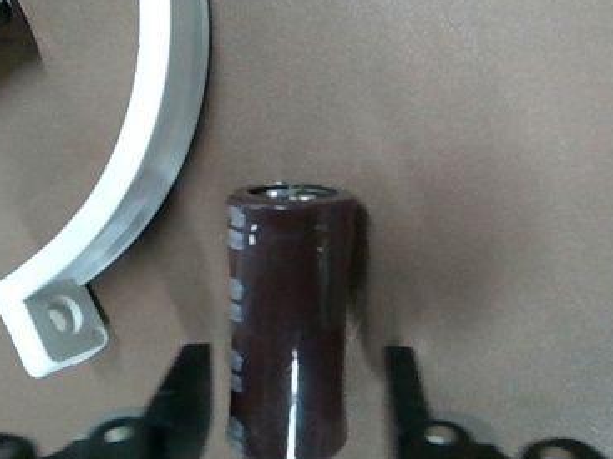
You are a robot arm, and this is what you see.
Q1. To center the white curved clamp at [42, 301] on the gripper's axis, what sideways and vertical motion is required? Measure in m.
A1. left 0.064 and up 0.026

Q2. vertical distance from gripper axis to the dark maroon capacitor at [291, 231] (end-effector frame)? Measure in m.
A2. up 0.048

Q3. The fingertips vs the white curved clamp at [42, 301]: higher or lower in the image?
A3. lower

